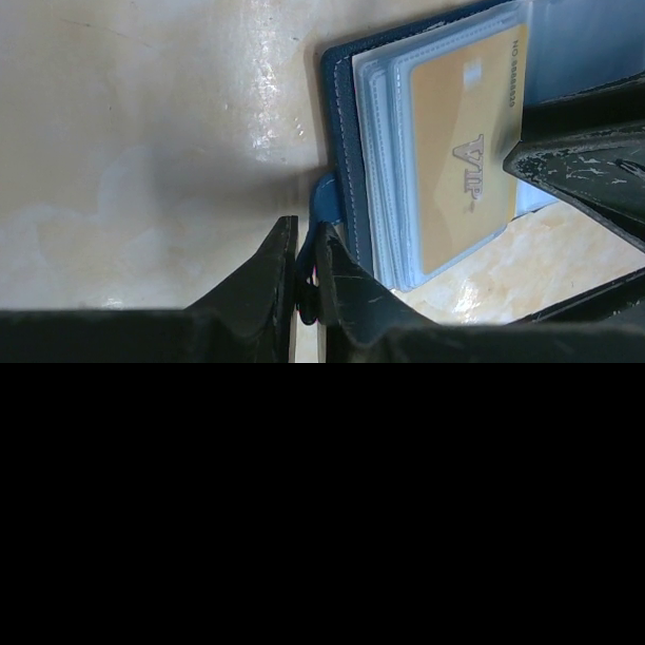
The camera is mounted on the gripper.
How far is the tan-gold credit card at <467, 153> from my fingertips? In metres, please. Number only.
0.067
